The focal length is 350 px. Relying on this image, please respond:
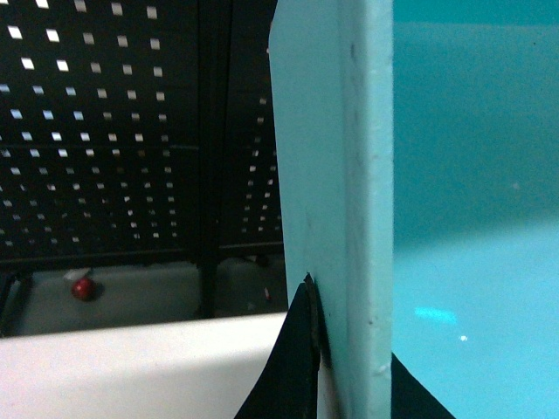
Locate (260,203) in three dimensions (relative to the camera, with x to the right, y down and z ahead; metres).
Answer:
(-0.057, -0.031, 0.737)

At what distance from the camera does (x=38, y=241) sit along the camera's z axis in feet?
2.239

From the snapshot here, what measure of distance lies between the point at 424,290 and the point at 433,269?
0.011 metres

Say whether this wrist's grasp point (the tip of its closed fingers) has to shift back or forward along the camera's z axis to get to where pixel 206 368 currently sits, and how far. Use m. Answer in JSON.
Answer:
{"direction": "forward", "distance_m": 0.325}

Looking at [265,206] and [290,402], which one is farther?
[265,206]

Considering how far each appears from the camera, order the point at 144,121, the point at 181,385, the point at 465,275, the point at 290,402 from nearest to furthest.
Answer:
the point at 290,402 < the point at 465,275 < the point at 181,385 < the point at 144,121

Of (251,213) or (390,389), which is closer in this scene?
(390,389)

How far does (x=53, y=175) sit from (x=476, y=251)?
62.0 cm

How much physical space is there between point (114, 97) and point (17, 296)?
75.1cm

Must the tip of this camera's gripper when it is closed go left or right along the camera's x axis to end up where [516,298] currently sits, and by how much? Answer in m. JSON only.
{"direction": "right", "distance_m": 0.102}

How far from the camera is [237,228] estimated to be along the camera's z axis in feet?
2.568

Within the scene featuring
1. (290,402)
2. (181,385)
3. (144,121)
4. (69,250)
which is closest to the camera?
(290,402)

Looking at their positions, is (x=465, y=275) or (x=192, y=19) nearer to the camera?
(x=465, y=275)

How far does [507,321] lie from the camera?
168 mm

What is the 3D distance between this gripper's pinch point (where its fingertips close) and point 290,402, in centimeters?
4.0

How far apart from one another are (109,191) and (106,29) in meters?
0.286

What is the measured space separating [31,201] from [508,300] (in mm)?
696

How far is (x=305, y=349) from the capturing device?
7.4cm

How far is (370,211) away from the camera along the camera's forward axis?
5.6 cm

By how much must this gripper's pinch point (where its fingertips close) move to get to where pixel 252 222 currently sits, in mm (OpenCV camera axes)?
(-86, -15, 678)

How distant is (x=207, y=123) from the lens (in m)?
0.552

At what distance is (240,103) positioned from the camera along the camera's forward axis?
537 mm

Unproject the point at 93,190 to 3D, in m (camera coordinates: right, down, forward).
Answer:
(-0.338, -0.048, 0.609)

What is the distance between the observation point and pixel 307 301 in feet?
0.290

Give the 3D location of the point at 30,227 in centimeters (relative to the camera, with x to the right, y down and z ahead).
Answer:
(-47.5, 1.6, 64.7)

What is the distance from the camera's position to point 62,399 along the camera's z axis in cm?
38.3

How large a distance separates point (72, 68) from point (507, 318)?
0.524 meters
